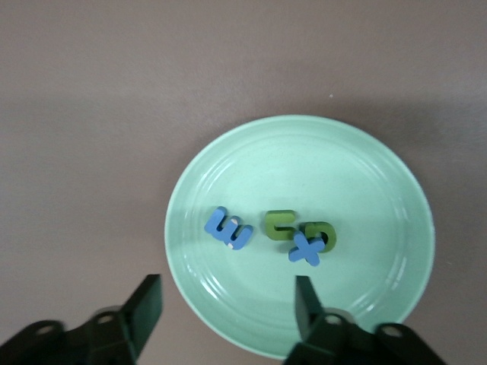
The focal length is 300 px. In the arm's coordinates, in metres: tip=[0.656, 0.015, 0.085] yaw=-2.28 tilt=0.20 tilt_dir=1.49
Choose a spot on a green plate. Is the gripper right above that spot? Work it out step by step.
Green plate: pixel (318, 167)
Where the gripper would land: (249, 241)
Gap right in the picture ≈ 0.054 m
Gap up in the picture ≈ 0.061 m
Picture right, in the arm's axes = (cos(yaw), sin(yaw)) = (cos(-2.28), sin(-2.28)) = (-0.651, -0.759)
Picture up, in the arm's axes = (-sin(yaw), cos(yaw)) = (0.759, -0.651)
Move = gap right × picture right + gap up × picture up = 0.054 × (-0.651, -0.759) + 0.061 × (0.759, -0.651) = (0.011, -0.081) m
Target = tip + move = (0.656, 0.015) + (0.011, -0.081) = (0.667, -0.066) m
Length of the move = √(0.011² + (-0.081)²) = 0.082 m
Lined up (within 0.02 m)? 0.082 ≥ 0.02, so no
